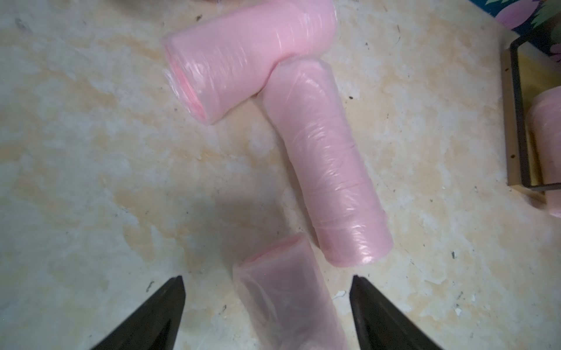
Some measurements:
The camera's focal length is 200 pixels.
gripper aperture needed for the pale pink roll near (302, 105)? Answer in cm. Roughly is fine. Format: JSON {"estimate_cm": 5}
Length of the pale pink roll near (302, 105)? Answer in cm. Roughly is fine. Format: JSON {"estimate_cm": 14}
